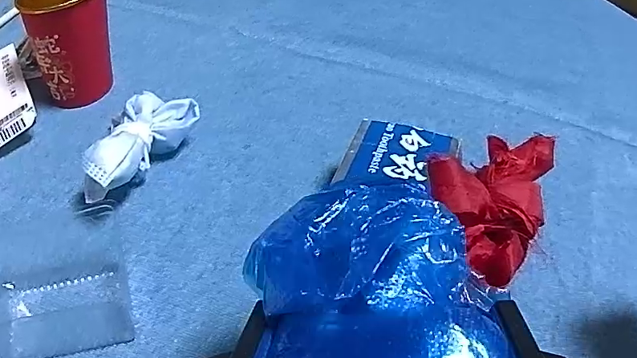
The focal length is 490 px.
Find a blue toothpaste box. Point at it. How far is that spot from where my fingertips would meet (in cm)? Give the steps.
Where the fingertips would meet: pixel (378, 315), depth ≈ 13.1 cm
Blue toothpaste box: pixel (388, 152), depth ≈ 25.0 cm
Ahead = object depth − fingertip depth = 25.0 − 13.1 = 11.9 cm
Right of the fingertips ≈ 0.5 cm
Down from the fingertips ≈ -5.2 cm
Total distance = √(ahead² + right² + down²) = √(11.9² + 0.5² + (-5.2)²) = 13.0 cm
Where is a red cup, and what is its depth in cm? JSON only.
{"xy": [62, 6], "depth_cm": 24.2}
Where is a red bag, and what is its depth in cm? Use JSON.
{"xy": [482, 205], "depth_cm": 20.2}
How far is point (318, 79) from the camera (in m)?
0.354
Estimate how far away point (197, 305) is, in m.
0.215
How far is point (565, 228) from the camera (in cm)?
28.3
